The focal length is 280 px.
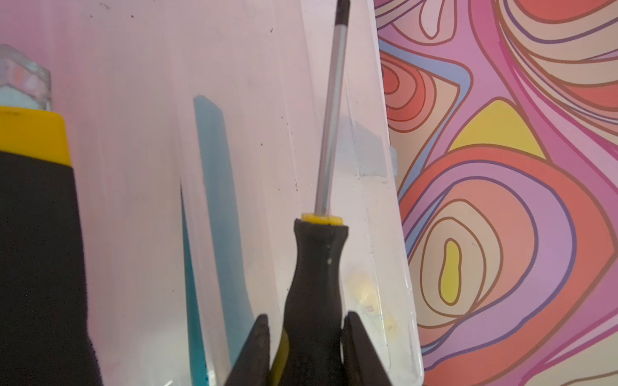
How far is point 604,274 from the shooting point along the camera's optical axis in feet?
1.097

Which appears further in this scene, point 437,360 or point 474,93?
point 437,360

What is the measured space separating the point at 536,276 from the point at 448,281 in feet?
0.370

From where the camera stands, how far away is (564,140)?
0.352m

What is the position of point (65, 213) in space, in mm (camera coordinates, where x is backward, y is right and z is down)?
(-96, -85, 7)

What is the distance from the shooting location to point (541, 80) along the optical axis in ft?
1.196

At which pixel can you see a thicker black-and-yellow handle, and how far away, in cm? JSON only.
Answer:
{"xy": [8, 251], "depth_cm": 8.5}

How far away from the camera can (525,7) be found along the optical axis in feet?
1.224

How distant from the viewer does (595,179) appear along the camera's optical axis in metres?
0.335

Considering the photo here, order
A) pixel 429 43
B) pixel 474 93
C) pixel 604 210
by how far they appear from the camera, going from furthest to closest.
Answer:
1. pixel 429 43
2. pixel 474 93
3. pixel 604 210

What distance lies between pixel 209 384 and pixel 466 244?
0.410 meters

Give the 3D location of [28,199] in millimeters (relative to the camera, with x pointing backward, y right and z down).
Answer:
(-90, -92, 2)

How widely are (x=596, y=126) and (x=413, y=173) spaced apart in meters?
0.226

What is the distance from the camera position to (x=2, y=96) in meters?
0.089

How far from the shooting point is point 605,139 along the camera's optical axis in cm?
32.8

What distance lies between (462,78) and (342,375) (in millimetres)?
474

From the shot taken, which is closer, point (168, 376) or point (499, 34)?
point (168, 376)

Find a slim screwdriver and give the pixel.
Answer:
[316,270]

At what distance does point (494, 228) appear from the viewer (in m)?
0.409
